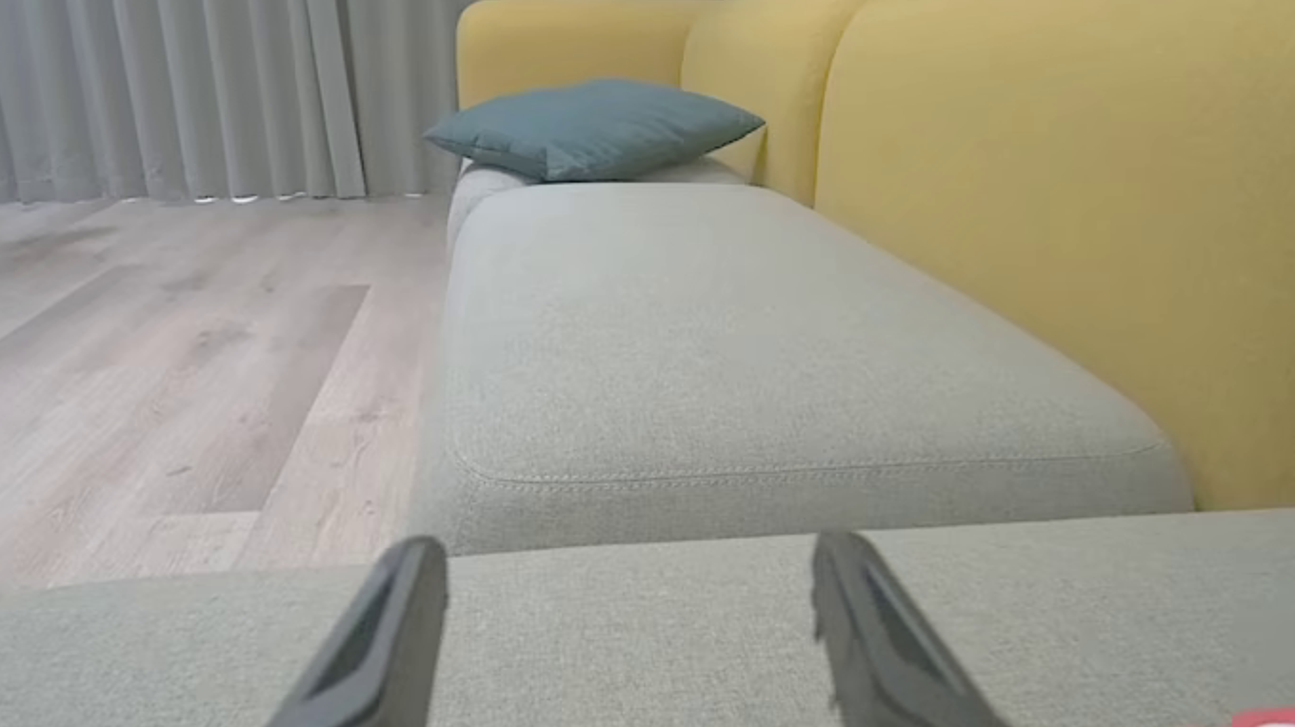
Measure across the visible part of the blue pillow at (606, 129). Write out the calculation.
True size ≈ 65.9 cm
Edges: (425, 136), (762, 123)
Apparent size = √((762 - 425)² + (136 - 123)²) = 337 px
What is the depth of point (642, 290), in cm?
89.3
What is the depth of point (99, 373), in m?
1.745
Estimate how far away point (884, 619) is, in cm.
9.1
